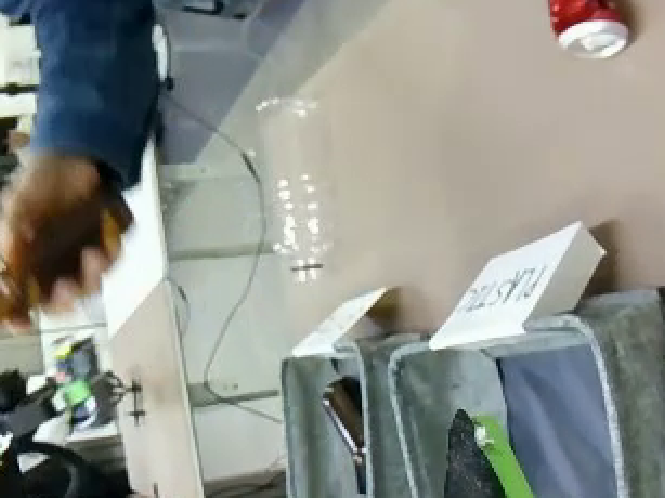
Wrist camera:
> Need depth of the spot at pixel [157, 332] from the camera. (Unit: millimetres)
~1992 millimeters
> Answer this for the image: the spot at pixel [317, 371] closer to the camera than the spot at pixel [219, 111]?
Yes
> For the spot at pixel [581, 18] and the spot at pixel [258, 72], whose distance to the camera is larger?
The spot at pixel [258, 72]
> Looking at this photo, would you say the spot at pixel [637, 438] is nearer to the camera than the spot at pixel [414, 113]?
Yes
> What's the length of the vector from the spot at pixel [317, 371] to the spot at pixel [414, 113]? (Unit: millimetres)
~377 millimeters
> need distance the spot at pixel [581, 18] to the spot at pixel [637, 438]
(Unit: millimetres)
~275 millimeters
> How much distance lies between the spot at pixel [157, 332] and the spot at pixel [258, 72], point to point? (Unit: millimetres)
~1727 millimeters
